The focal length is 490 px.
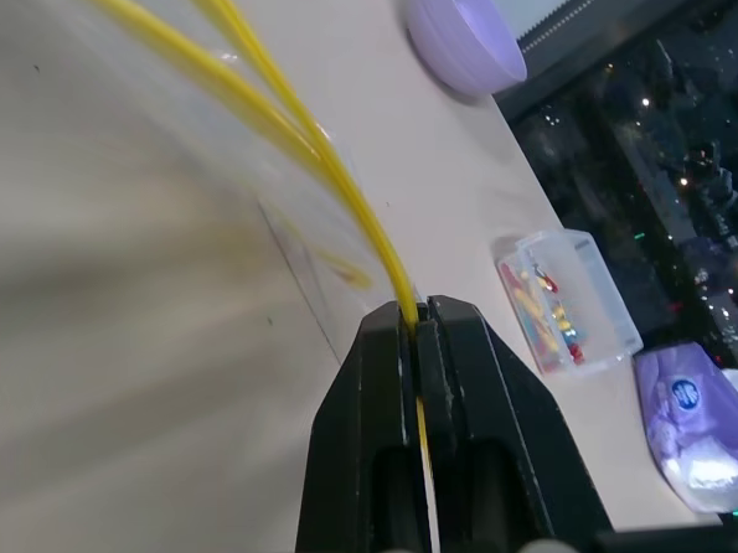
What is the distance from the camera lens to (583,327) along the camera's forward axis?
397 millimetres

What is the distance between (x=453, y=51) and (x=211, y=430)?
342mm

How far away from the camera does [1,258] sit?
0.12 m

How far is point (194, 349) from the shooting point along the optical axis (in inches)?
6.02

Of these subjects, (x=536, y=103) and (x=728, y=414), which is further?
(x=536, y=103)

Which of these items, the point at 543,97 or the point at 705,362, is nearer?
the point at 705,362

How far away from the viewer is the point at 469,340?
0.08m

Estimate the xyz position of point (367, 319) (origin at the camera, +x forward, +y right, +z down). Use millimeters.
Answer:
(89, 0, 8)

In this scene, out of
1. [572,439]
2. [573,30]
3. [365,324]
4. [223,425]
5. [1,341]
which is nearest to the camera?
[572,439]

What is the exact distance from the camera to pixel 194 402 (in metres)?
0.14

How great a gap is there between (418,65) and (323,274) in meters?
0.27

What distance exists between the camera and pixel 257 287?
182mm

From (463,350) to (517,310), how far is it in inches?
11.00

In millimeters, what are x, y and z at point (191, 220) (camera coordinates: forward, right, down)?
(173, -63, -20)

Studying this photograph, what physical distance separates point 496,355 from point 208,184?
0.480 ft

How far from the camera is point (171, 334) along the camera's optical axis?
0.15 metres

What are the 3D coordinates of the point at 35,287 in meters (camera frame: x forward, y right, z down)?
(0.127, -0.089, 0.003)

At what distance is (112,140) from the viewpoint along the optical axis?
6.37 inches

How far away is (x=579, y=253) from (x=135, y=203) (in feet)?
1.11

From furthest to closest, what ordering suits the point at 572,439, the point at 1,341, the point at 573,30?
the point at 573,30 > the point at 1,341 > the point at 572,439

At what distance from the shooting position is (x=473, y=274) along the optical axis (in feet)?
1.05

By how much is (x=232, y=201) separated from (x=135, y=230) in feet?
0.14

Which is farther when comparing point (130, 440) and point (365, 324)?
point (130, 440)
